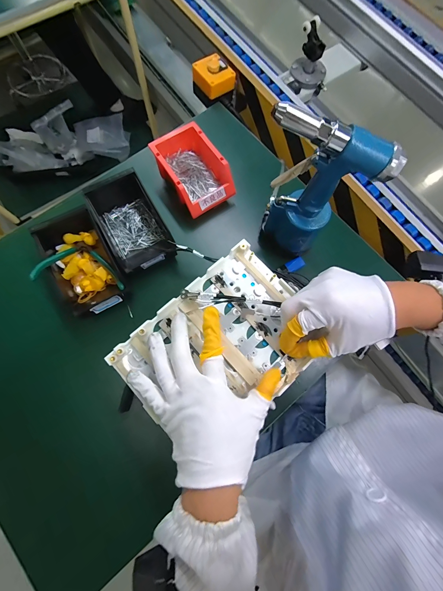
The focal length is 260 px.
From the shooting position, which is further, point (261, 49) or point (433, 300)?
point (261, 49)

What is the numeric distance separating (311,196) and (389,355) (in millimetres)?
730

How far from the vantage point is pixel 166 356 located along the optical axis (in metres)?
0.291

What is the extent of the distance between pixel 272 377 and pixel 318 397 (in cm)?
24.3

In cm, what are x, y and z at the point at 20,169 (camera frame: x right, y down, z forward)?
(-97.2, -61.1, 124.5)

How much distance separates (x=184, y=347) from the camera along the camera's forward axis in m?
0.281

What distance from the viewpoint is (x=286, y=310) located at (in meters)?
0.298

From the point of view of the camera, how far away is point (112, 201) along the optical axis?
558 millimetres

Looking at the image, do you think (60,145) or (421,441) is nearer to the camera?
(421,441)

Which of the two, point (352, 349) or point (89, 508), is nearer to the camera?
point (352, 349)

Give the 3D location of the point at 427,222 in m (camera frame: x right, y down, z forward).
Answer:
(0.825, -0.291, 1.029)

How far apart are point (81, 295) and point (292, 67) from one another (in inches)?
35.70

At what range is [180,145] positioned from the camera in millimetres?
534

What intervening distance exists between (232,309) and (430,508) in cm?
27.9

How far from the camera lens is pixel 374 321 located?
0.871ft

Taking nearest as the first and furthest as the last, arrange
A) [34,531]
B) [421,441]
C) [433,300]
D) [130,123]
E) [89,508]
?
[433,300] → [421,441] → [34,531] → [89,508] → [130,123]

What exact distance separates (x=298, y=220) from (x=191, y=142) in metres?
0.297

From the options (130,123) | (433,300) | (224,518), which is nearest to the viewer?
(224,518)

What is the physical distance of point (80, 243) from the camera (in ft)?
1.583

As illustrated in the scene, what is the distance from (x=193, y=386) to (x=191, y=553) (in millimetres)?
126

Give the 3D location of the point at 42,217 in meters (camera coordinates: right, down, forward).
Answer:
(-0.314, -0.136, 0.450)

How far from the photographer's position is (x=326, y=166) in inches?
12.63

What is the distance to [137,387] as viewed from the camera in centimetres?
28.7
